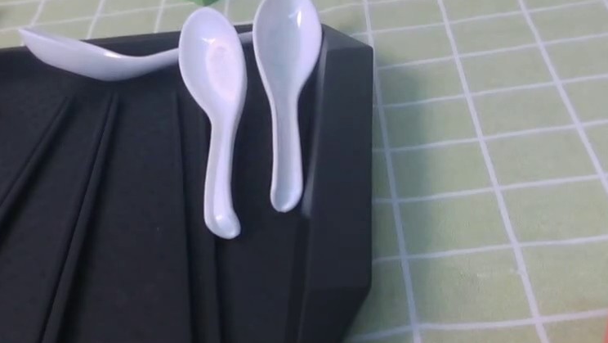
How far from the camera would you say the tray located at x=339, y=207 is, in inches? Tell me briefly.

The tray located at x=339, y=207 lies at roughly 12.8in from the camera.

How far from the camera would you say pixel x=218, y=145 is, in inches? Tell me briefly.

Pixel x=218, y=145 lies at roughly 15.6in from the camera.

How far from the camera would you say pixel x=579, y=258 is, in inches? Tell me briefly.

Pixel x=579, y=258 lies at roughly 12.3in from the camera.

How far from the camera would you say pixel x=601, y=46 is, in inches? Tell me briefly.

Pixel x=601, y=46 lies at roughly 17.0in from the camera.

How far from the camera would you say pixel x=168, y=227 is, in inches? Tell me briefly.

Pixel x=168, y=227 lies at roughly 14.7in from the camera.

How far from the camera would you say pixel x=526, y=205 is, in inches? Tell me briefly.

Pixel x=526, y=205 lies at roughly 13.5in from the camera.

